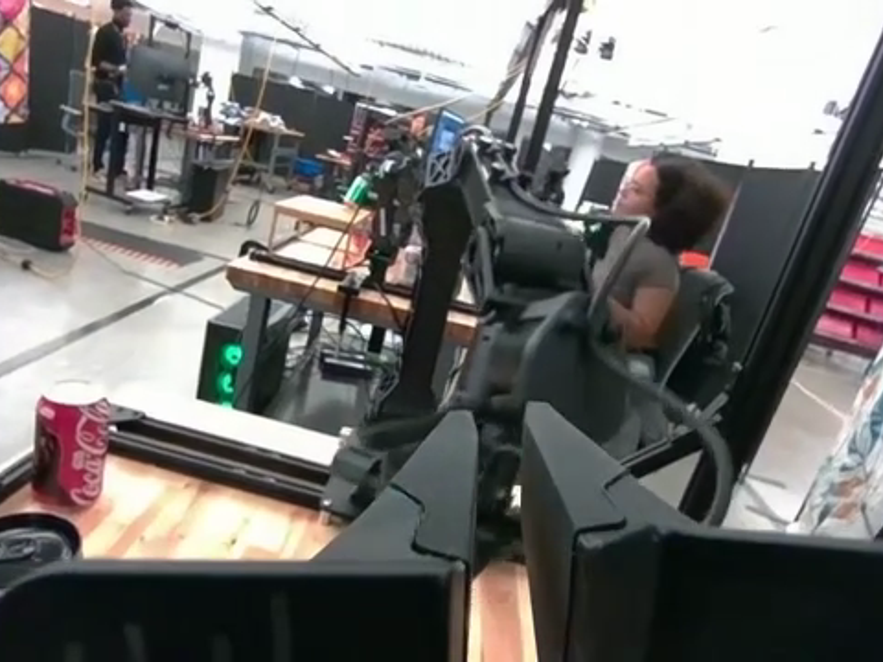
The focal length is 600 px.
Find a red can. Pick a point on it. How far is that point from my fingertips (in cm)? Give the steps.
Where the fingertips would meet: at (476, 440), depth ≈ 11.0 cm
Red can: at (72, 429), depth ≈ 58.2 cm
Ahead = object depth − fingertip depth = 58.2 − 11.0 = 47.2 cm
Right of the fingertips ≈ -35.3 cm
Down from the fingertips ≈ 7.3 cm
Total distance = √(ahead² + right² + down²) = √(47.2² + (-35.3)² + 7.3²) = 59.4 cm
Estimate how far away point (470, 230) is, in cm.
62.3
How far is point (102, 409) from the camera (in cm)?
60.6
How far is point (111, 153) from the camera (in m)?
5.192
